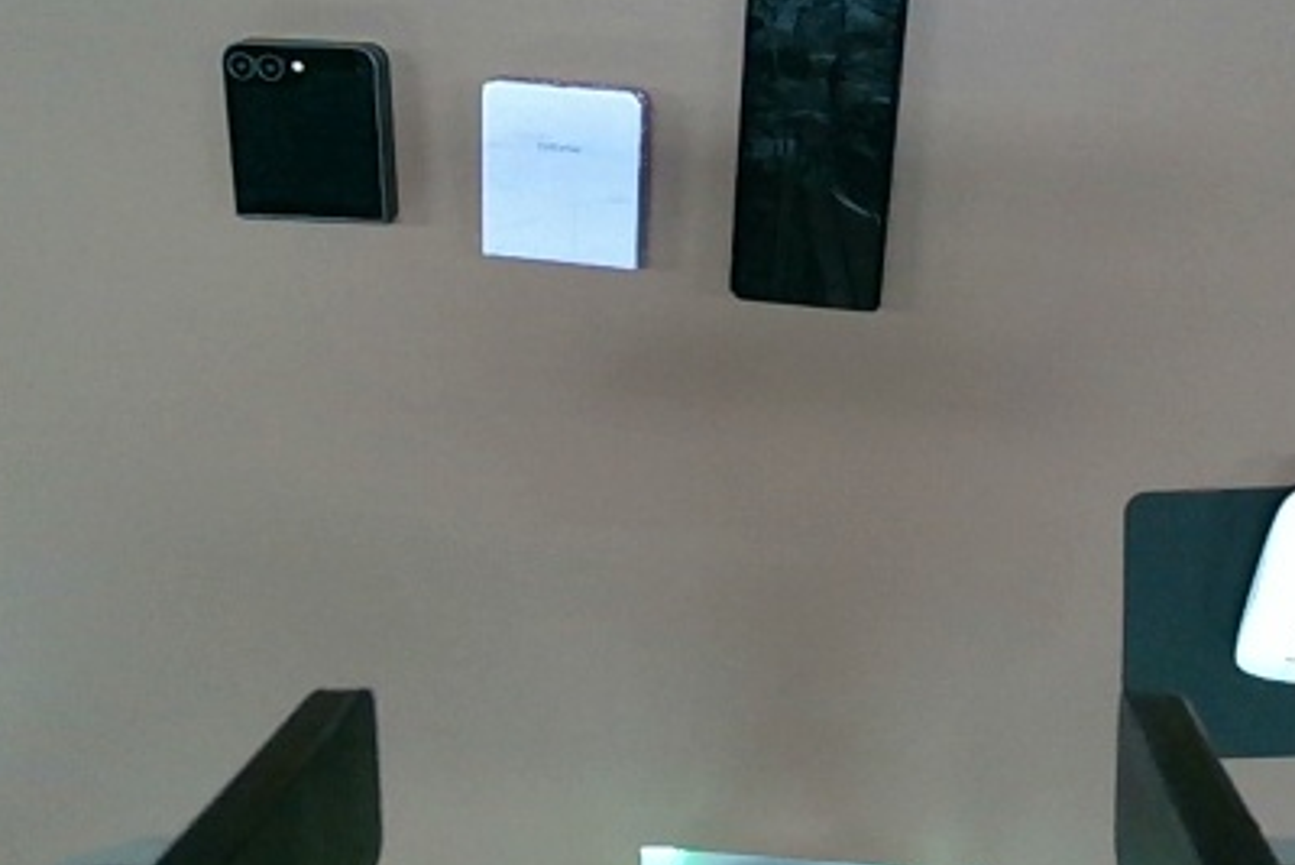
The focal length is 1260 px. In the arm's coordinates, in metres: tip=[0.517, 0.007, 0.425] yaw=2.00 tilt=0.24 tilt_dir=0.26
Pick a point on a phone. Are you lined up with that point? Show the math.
Phone: at (823, 69)
Where the gripper would land: (841, 85)
Gap right in the picture ≈ -0.008 m
Gap up in the picture ≈ 0.007 m
Picture right, in the arm's axes = (cos(yaw), sin(yaw)) = (cos(2.00), sin(2.00)) = (-0.416, 0.909)
Picture up, in the arm's axes = (-sin(yaw), cos(yaw)) = (-0.909, -0.416)
Move = gap right × picture right + gap up × picture up = -0.008 × (-0.416, 0.909) + 0.007 × (-0.909, -0.416) = (-0.003, -0.010) m
New position = tip + move = (0.517, 0.007) + (-0.003, -0.010) = (0.514, -0.003) m
Length of the move = √((-0.003)² + (-0.010)²) = 0.010 m
Lined up (within 0.02 m)? 0.010 < 0.02, so yes
